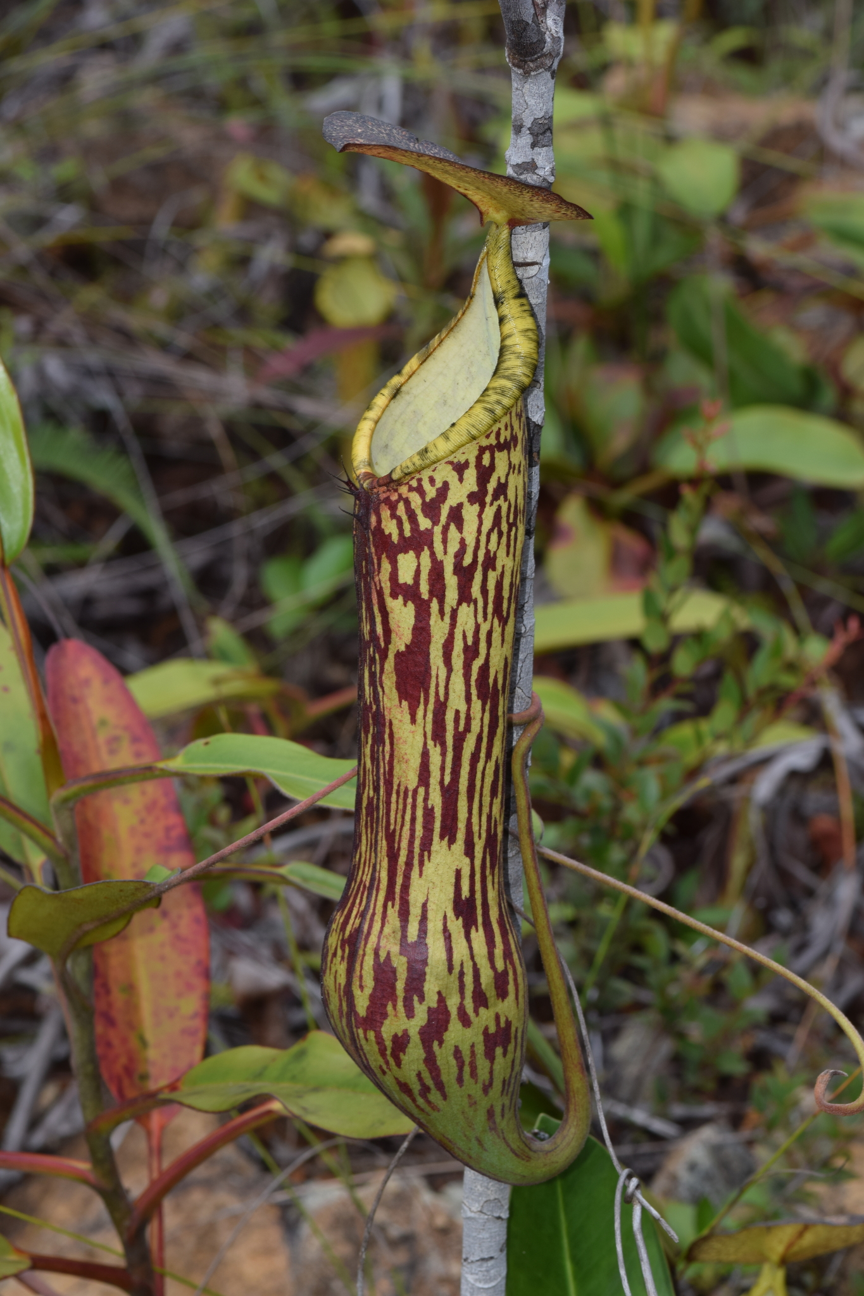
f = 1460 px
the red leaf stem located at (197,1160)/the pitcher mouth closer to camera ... the pitcher mouth
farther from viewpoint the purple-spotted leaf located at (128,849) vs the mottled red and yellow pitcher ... the purple-spotted leaf
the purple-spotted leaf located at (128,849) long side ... 99mm
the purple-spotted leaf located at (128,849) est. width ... 24mm
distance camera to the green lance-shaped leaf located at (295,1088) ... 290mm
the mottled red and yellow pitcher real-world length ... 166mm
